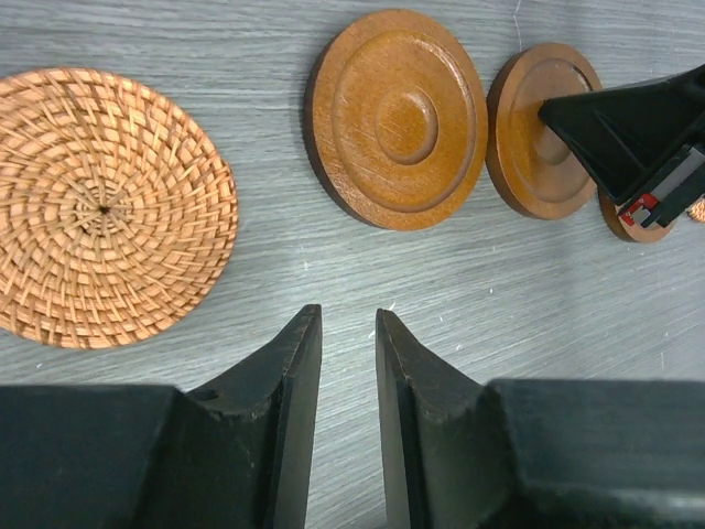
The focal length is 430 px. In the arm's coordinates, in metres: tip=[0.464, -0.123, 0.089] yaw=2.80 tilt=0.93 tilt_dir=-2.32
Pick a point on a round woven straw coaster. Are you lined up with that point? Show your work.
Round woven straw coaster: at (105, 206)
Going straight down, the gripper lands at: (280, 293)
Offset right in the image ≈ -0.074 m
Offset up in the image ≈ 0.038 m
Image right, in the arm's axes = (cos(yaw), sin(yaw)) = (cos(2.80), sin(2.80)) = (-0.942, 0.335)
Image up, in the arm's axes = (-sin(yaw), cos(yaw)) = (-0.335, -0.942)
Move = offset right · image right + offset up · image up = -0.074 · (-0.942, 0.335) + 0.038 · (-0.335, -0.942) = (0.057, -0.061) m
New position = tip + move = (0.464, -0.123) + (0.057, -0.061) = (0.521, -0.184) m
Distance to move = √(0.057² + (-0.061)²) = 0.083 m
Lined up (within 0.02 m)? 0.083 ≥ 0.02, so no
